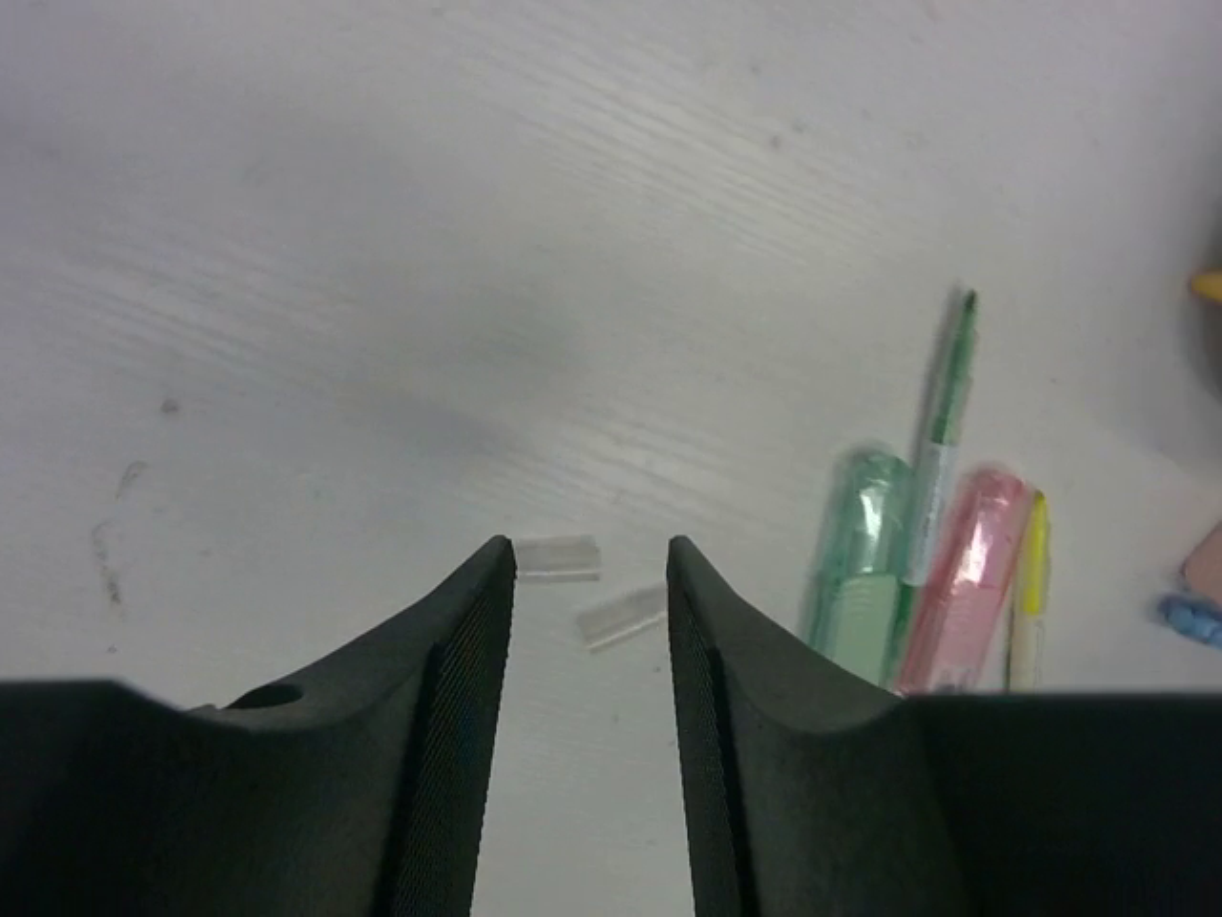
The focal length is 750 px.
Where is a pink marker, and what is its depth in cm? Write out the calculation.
Location: (982, 535)
Edges: (932, 575), (1003, 597)
Apparent span = √((1003 − 932)² + (597 − 575)²) = 74 px
Physical span ≈ 2.5 cm
Distance from the camera = focal length × physical span ÷ apparent span = 750 × 2.5 ÷ 74 = 25.3 cm
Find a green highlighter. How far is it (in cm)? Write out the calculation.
Location: (863, 545)
Edges: (822, 557), (899, 570)
Apparent span = √((899 − 822)² + (570 − 557)²) = 78 px
Physical span ≈ 2.4 cm
Distance from the camera = focal length × physical span ÷ apparent span = 750 × 2.4 ÷ 78 = 23.1 cm
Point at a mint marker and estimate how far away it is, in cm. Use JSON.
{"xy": [936, 467], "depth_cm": 22.8}
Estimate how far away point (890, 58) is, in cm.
18.7
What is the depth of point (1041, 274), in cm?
21.7
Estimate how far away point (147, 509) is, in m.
0.19
